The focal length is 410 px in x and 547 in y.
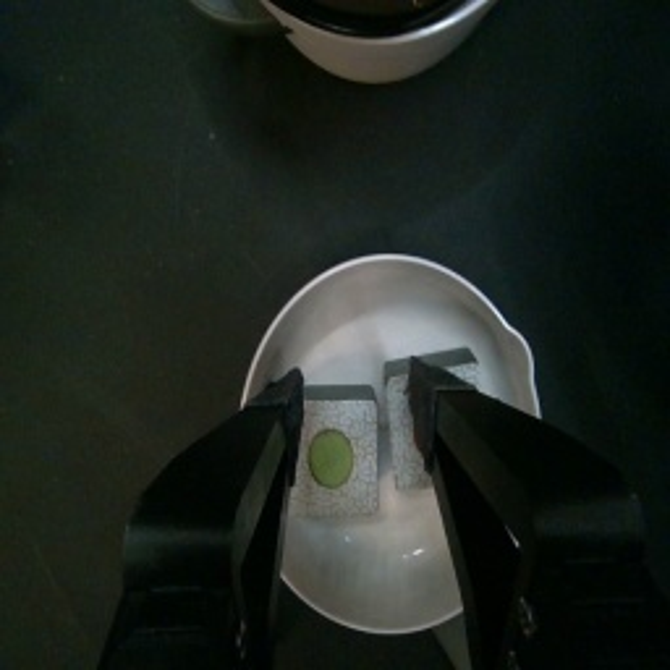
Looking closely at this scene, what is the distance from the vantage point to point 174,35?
181 millimetres

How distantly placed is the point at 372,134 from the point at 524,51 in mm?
69

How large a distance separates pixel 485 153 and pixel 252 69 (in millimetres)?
105

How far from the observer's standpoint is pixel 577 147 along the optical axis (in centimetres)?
17.3

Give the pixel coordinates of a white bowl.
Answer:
(357, 310)

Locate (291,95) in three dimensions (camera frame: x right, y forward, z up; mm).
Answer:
(-20, 179, 78)

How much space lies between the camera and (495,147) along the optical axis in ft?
0.575

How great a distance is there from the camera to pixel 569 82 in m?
0.172

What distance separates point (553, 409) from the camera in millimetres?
180

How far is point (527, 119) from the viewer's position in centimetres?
17.4

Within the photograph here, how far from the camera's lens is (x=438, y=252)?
0.587ft

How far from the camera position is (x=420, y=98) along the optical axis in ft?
0.580

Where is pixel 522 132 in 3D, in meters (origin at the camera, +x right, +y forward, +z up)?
(0.079, 0.174, 0.064)
